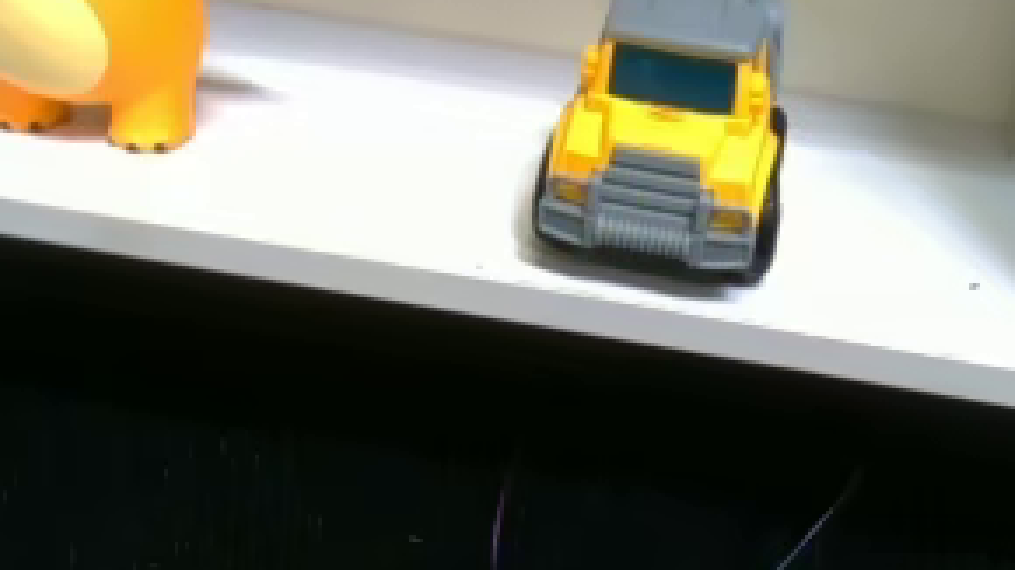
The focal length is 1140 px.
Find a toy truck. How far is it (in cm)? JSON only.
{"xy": [663, 162], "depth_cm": 27.8}
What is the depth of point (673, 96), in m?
0.285
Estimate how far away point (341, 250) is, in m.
0.299
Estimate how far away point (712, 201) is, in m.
0.280
